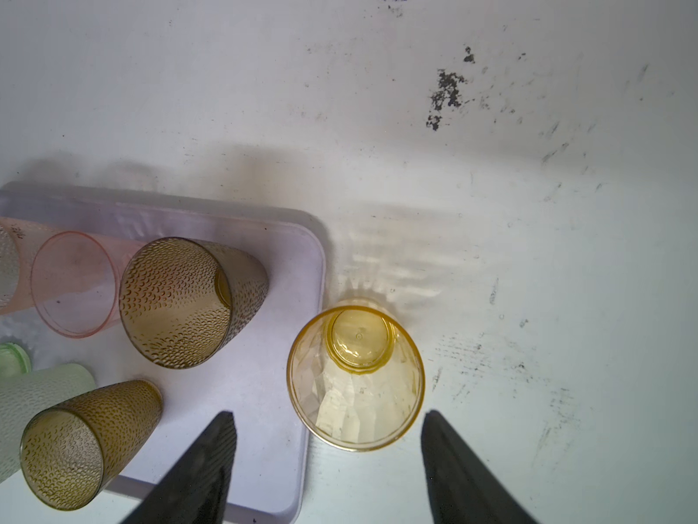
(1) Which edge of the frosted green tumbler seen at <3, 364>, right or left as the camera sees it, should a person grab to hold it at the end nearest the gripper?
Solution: right
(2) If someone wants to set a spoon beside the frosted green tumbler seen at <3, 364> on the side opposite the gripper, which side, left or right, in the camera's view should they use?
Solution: left
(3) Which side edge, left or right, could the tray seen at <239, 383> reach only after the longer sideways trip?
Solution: right
